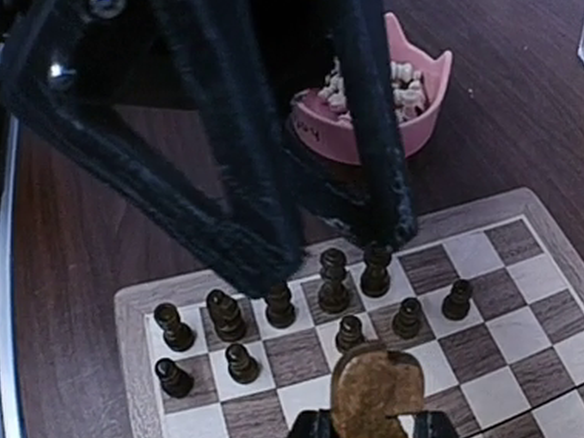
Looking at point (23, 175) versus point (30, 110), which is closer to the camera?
point (30, 110)

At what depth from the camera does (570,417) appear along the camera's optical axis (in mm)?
241

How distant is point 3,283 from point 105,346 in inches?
3.97

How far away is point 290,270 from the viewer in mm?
90

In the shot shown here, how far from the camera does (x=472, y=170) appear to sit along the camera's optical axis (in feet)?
1.27

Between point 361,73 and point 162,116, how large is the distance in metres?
0.34

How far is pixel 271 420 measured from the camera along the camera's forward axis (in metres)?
0.26

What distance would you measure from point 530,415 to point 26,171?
0.41 meters

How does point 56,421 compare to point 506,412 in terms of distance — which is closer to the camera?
point 506,412

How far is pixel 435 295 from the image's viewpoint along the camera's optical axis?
0.30m

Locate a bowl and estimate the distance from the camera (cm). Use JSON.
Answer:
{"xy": [415, 108], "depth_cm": 39.9}

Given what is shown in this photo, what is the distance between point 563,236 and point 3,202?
425mm

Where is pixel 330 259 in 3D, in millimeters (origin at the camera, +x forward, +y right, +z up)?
(264, 19, -21)

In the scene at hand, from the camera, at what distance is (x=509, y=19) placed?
1.739 feet

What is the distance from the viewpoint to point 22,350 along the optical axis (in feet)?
1.02

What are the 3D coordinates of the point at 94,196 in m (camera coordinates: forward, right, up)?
(0.390, -0.154, 0.014)

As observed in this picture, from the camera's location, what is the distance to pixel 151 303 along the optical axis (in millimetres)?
304

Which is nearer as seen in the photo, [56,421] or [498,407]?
[498,407]
